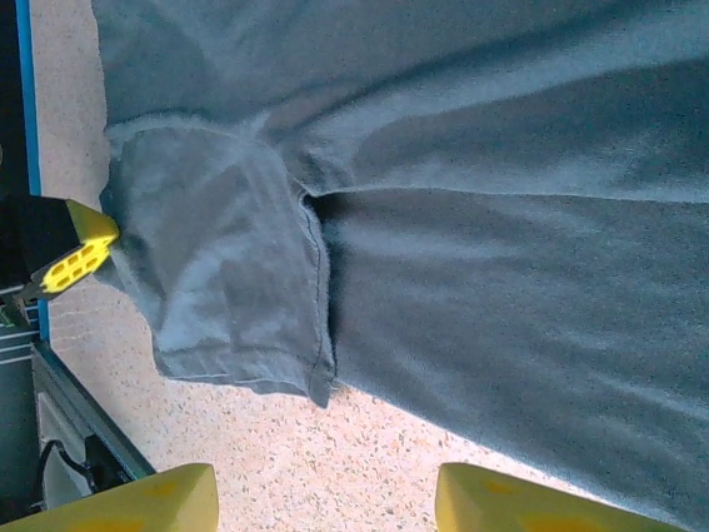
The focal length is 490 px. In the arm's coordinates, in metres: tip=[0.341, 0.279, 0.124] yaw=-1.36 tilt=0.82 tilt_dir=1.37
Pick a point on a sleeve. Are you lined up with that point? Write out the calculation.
Sleeve: at (229, 274)
Spot straight below the gripper: (546, 364)
Error right in the image: about -0.188 m
Error up in the image: about 0.020 m
Image right, in the arm's axes = (cos(yaw), sin(yaw)) = (cos(-1.36), sin(-1.36)) = (0.209, -0.978)
Image up, in the arm's axes = (-sin(yaw), cos(yaw)) = (0.978, 0.209)
Move = error right * image right + error up * image up = -0.188 * (0.209, -0.978) + 0.020 * (0.978, 0.209) = (-0.020, 0.188) m
New position = tip + move = (0.341, 0.279) + (-0.020, 0.188) = (0.321, 0.467) m
Length of the move = sqrt((-0.020)^2 + 0.188^2) = 0.189 m
Lined up (within 0.02 m)? 0.189 >= 0.02, so no
